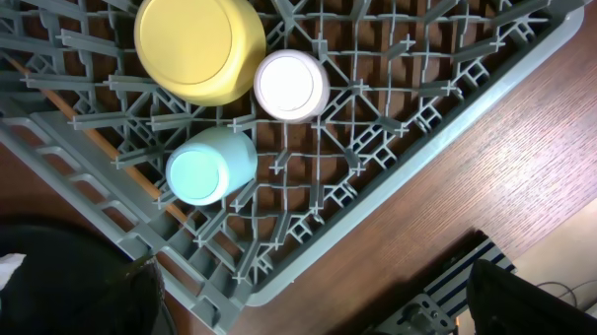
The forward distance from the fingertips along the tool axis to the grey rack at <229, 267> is 232 mm.
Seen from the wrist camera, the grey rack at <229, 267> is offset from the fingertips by 105 mm to the left.
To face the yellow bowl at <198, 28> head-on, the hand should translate 99 mm to the left and 58 mm up.
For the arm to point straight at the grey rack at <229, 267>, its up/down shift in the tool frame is 219 mm down.
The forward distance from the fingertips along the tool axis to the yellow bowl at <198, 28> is 220 mm.
